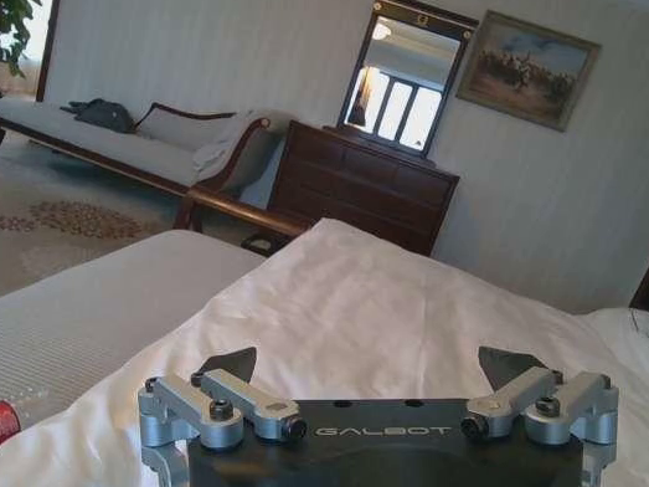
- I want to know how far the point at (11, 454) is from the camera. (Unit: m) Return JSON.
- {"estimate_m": 0.456}
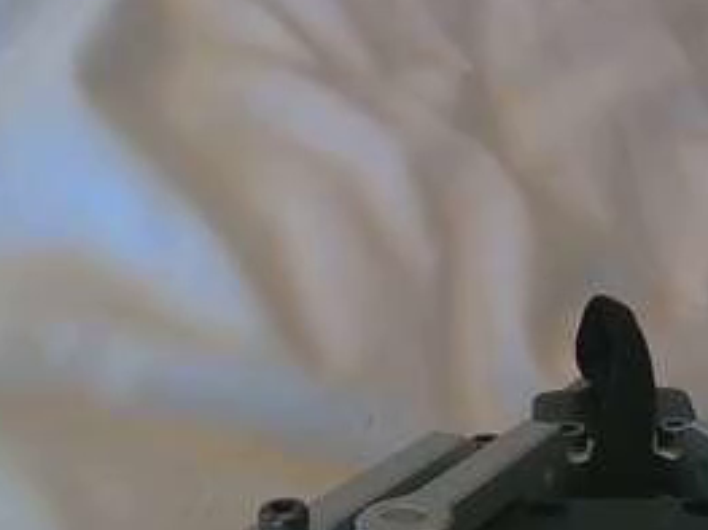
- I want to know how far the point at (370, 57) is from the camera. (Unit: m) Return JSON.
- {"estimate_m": 0.345}
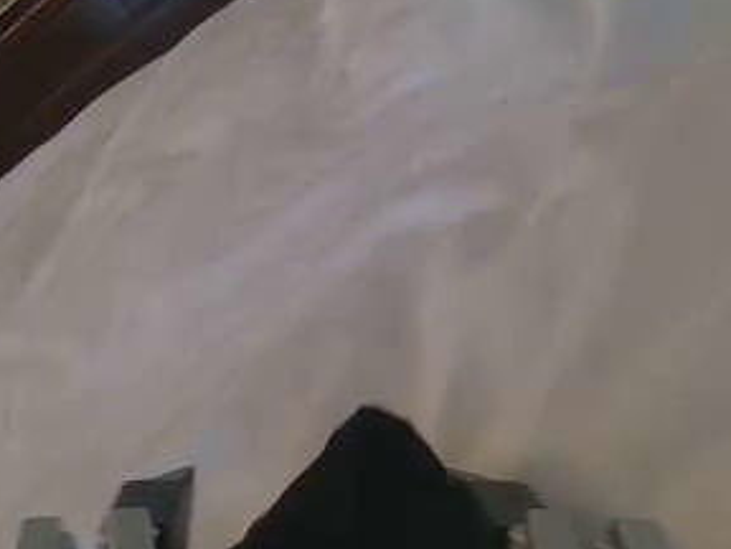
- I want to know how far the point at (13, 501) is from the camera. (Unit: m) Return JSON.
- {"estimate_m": 0.385}
